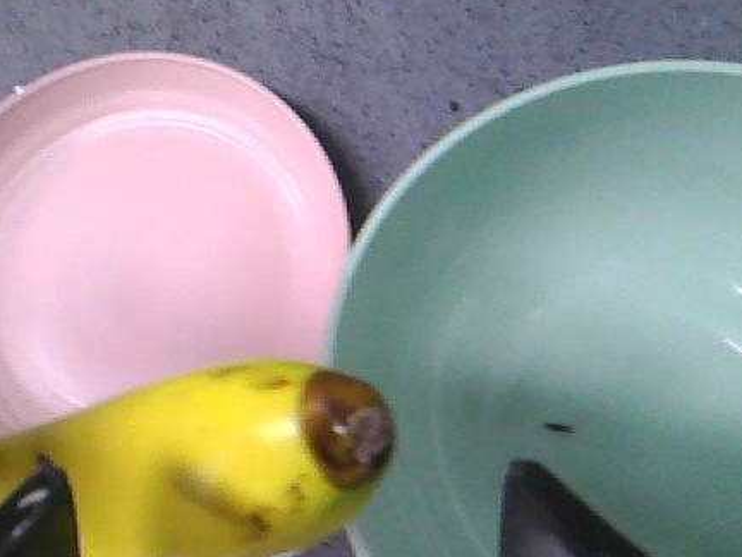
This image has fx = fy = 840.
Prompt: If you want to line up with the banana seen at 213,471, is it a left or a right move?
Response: left

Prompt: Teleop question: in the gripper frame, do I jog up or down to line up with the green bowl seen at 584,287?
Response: down

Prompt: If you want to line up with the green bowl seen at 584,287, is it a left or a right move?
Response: right

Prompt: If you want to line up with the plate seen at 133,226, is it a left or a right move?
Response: left

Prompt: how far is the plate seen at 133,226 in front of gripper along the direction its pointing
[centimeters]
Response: 26.2

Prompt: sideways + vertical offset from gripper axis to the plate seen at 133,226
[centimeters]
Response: left: 6.2, down: 3.2

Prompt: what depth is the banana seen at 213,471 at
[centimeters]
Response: 13.7

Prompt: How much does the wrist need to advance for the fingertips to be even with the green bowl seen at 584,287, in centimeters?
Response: 19.0

